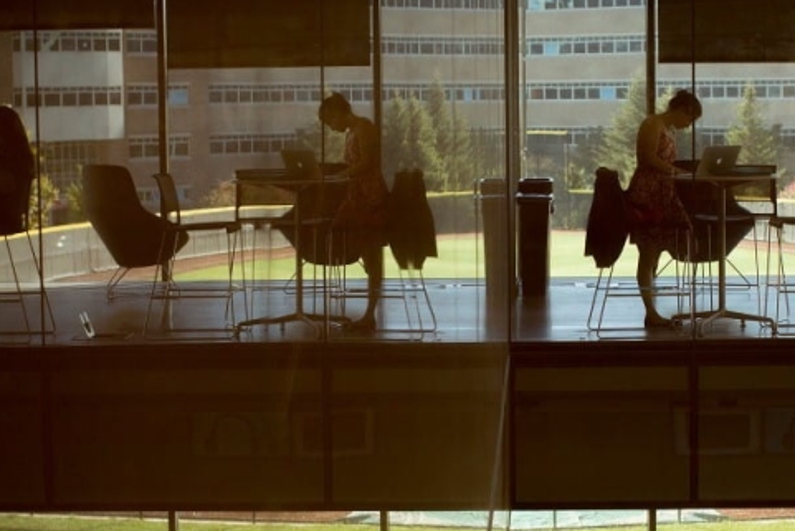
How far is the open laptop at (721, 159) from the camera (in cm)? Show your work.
Opposite edges: (698, 160), (738, 160)
Real size: about 24.2 cm
Size in pixels = 738 - 698 = 40 px
Focal length: about 1570 px
Depth = focal length * real size / size in pixels = 1570 * 24.2 / 40 = 949.9 cm
